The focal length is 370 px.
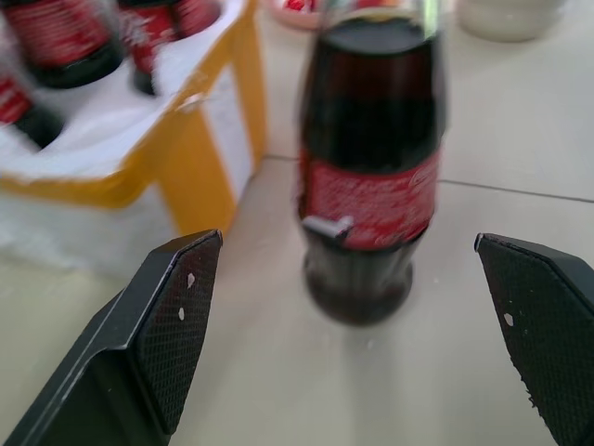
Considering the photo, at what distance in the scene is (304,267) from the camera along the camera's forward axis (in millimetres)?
215

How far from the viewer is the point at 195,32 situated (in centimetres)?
19.5

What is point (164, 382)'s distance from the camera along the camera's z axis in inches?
2.54

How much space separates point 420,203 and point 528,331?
5.9cm

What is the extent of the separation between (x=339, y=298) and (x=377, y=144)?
4.06 inches

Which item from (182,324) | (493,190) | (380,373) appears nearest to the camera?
(182,324)

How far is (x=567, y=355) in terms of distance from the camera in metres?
0.066

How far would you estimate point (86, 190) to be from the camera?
13.3 centimetres

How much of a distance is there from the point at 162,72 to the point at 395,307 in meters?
0.168

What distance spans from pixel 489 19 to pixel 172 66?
0.326 metres

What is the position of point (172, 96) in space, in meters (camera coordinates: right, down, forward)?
(-0.053, -0.056, 0.161)

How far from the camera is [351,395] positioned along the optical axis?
172 millimetres

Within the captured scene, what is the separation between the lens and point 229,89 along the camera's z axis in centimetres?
20.5

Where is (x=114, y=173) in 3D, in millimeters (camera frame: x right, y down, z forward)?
(-65, -18, 134)

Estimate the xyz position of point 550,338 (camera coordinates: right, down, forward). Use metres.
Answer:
(0.051, 0.023, 0.071)

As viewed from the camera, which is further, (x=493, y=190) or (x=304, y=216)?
(x=493, y=190)

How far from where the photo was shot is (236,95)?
213 millimetres

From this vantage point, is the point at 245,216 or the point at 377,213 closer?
the point at 377,213

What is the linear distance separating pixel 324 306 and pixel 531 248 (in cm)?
13.0

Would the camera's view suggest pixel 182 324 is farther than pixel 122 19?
No

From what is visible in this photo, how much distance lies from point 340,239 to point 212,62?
11.5 centimetres

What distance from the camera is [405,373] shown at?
0.174m

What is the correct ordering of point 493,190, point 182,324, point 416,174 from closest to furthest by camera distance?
point 182,324, point 416,174, point 493,190
